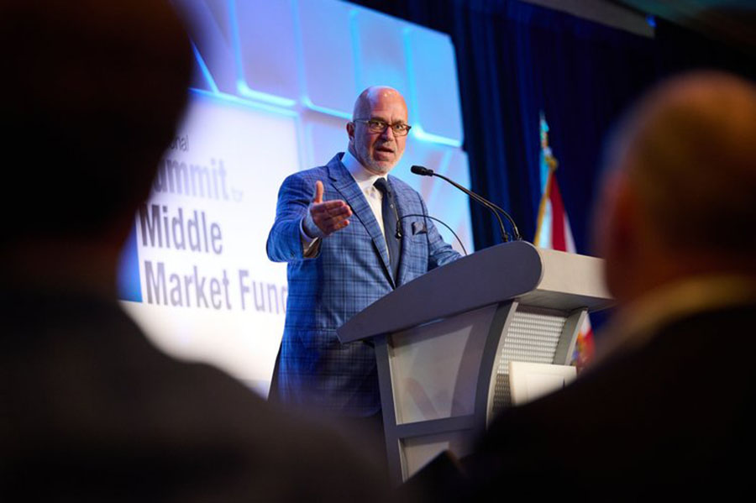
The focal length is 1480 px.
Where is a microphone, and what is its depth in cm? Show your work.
Location: (477, 198)
Opposite edges: (413, 165), (522, 238)
Apparent size = sqrt((522 - 413)^2 + (238 - 165)^2) = 131 px
Real size: about 30.4 cm
Depth = focal length * real size / apparent size = 1480 * 30.4 / 131 = 343.5 cm
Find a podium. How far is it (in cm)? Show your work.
Location: (469, 342)
Opposite edges: (383, 415), (587, 256)
Apparent size = sqrt((587 - 383)^2 + (415 - 256)^2) = 259 px
Real size: about 53.3 cm
Depth = focal length * real size / apparent size = 1480 * 53.3 / 259 = 304.6 cm
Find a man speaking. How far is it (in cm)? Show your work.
Location: (348, 258)
Opposite edges: (315, 409), (383, 86)
Apparent size = sqrt((383 - 315)^2 + (409 - 86)^2) = 330 px
Real size: about 78.4 cm
Depth = focal length * real size / apparent size = 1480 * 78.4 / 330 = 351.6 cm
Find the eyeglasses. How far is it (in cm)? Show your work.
Location: (384, 125)
Opposite edges: (352, 121), (411, 128)
Apparent size = sqrt((411 - 352)^2 + (128 - 121)^2) = 59 px
Real size: about 15.3 cm
Depth = focal length * real size / apparent size = 1480 * 15.3 / 59 = 383.8 cm
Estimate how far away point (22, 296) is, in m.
1.62
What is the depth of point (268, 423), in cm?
162.1
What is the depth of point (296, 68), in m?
4.70
